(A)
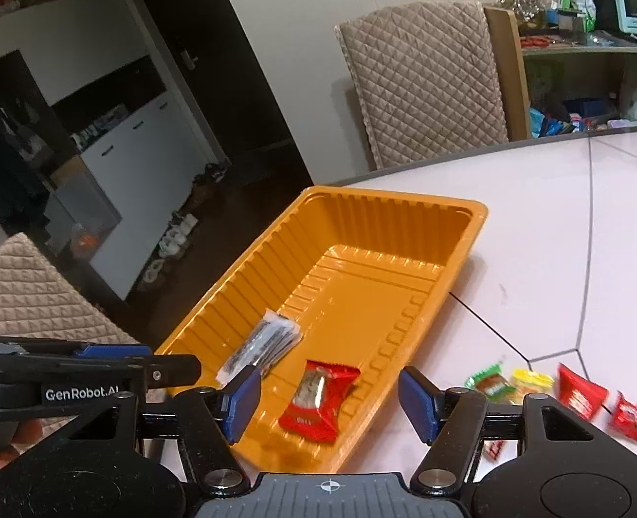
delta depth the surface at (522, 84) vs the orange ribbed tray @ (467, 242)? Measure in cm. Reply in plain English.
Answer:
The difference in camera distance, the surface at (522, 84) minus the orange ribbed tray @ (467, 242), is 47.7 cm.
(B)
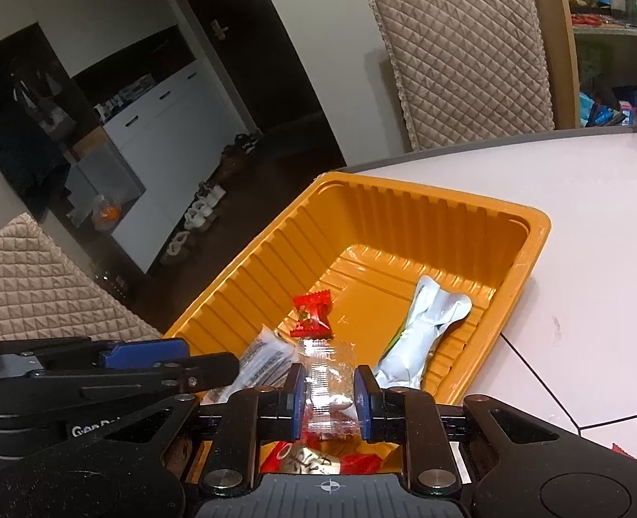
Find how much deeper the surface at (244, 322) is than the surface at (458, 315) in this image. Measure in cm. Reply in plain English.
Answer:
With the surface at (458, 315) set to zero depth, the surface at (244, 322) sits at 6.2 cm.
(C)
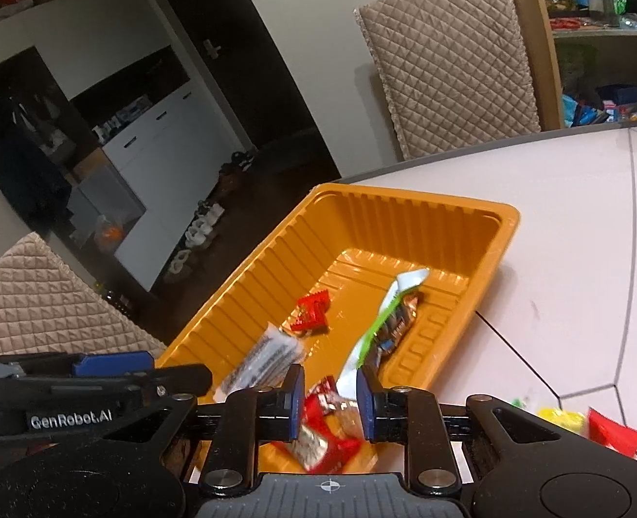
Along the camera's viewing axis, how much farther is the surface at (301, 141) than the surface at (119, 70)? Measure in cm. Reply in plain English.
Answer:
The front-to-back separation from the surface at (119, 70) back to the surface at (301, 141) is 84.7 cm.
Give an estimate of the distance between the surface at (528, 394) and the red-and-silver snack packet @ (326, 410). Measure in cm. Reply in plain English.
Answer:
The red-and-silver snack packet @ (326, 410) lies at a distance from the surface at (528, 394) of about 14.6 cm.
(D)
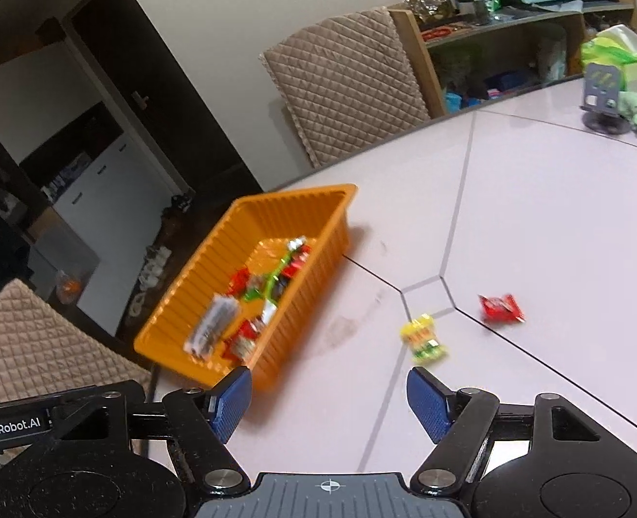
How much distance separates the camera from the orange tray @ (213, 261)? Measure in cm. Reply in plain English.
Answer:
The camera is separated from the orange tray @ (213, 261) by 49.8 cm.
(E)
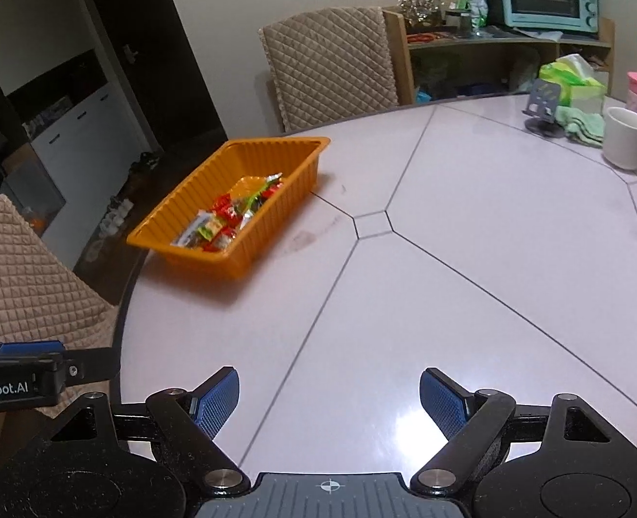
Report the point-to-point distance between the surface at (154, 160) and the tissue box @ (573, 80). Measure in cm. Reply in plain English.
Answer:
The actual distance between the surface at (154, 160) and the tissue box @ (573, 80) is close to 310.2 cm.
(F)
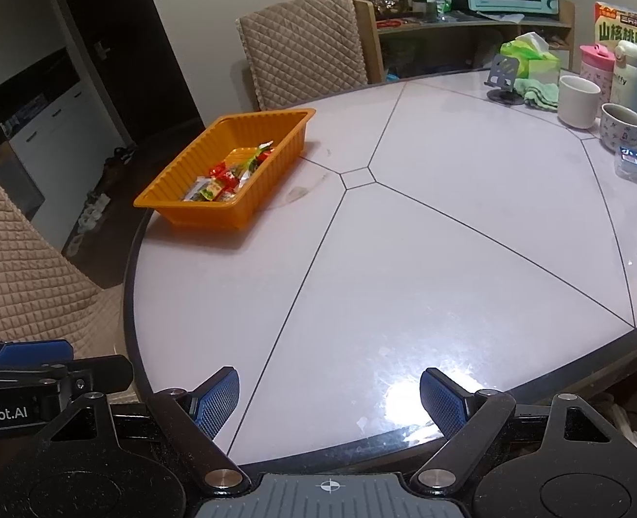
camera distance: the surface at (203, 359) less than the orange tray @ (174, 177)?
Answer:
yes
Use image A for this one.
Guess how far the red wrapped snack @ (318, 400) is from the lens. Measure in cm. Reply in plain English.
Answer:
The distance between the lens and the red wrapped snack @ (318, 400) is 25.4 cm.
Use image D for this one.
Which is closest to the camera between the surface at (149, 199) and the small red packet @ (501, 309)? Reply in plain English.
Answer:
Of the small red packet @ (501, 309) and the surface at (149, 199), the one nearer the lens is the small red packet @ (501, 309).
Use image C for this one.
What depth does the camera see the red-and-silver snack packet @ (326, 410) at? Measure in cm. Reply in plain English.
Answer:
In camera coordinates, the red-and-silver snack packet @ (326, 410) has a depth of 24.7 cm.
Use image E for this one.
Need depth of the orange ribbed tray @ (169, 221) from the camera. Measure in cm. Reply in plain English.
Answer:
The distance between the camera and the orange ribbed tray @ (169, 221) comes out to 53.5 cm.
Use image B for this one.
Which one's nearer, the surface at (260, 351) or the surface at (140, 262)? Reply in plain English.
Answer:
Of the surface at (260, 351) and the surface at (140, 262), the lower depth value goes to the surface at (260, 351).
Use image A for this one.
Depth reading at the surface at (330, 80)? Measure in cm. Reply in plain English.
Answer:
Seen from the camera, the surface at (330, 80) lies at a depth of 119.7 cm.
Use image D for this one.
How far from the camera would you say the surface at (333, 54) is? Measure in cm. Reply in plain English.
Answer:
In camera coordinates, the surface at (333, 54) has a depth of 102.6 cm.
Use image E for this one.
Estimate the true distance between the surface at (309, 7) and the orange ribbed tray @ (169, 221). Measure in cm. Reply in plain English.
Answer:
Going straight from the surface at (309, 7) to the orange ribbed tray @ (169, 221) covers 115.7 cm.
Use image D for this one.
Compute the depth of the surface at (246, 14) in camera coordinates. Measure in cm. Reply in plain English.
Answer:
Along the camera's viewing axis, the surface at (246, 14) is 108.9 cm out.
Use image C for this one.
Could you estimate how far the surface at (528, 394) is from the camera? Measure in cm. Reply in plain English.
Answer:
The z-distance from the camera to the surface at (528, 394) is 20.6 cm.
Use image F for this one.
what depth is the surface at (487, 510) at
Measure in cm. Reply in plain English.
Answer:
The image puts the surface at (487, 510) at a depth of 4.3 cm.
